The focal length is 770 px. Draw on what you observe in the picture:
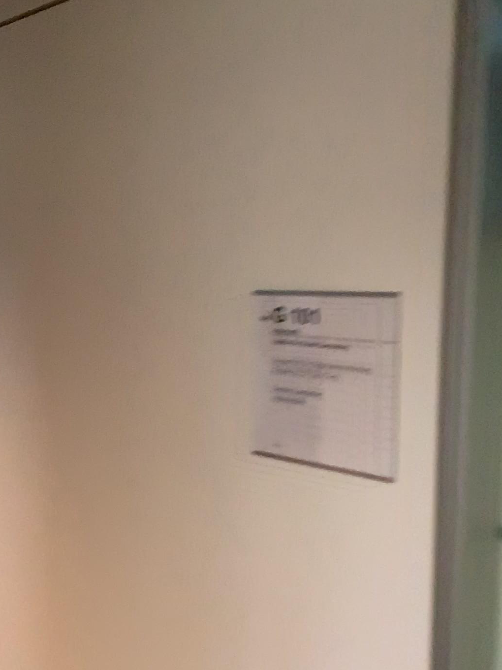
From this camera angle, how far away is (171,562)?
113 cm

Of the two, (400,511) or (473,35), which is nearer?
(473,35)

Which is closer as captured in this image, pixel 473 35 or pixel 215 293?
pixel 473 35

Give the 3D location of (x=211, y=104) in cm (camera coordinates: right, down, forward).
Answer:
(-5, -31, 103)

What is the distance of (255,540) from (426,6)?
67cm

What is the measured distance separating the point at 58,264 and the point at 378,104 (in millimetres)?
655

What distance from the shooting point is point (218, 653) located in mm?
1082

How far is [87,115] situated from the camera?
1.22m

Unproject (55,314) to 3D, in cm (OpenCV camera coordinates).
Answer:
(-34, -3, 132)

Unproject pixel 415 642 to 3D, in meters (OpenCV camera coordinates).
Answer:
(0.18, 0.35, 0.86)

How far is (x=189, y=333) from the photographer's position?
3.54 feet

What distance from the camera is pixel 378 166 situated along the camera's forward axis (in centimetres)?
87

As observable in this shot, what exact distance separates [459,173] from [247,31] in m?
0.35

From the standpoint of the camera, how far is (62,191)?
1.29 m

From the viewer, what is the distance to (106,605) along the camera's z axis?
1.26 metres

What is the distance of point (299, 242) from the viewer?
946 millimetres

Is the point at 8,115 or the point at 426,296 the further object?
the point at 8,115

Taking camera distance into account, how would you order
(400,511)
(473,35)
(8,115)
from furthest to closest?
(8,115)
(400,511)
(473,35)

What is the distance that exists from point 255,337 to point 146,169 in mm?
317

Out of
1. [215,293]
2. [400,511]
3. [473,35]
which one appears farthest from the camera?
[215,293]

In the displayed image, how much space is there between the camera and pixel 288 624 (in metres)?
0.99

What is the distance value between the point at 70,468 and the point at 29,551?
232mm

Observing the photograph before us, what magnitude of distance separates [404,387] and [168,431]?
400 mm
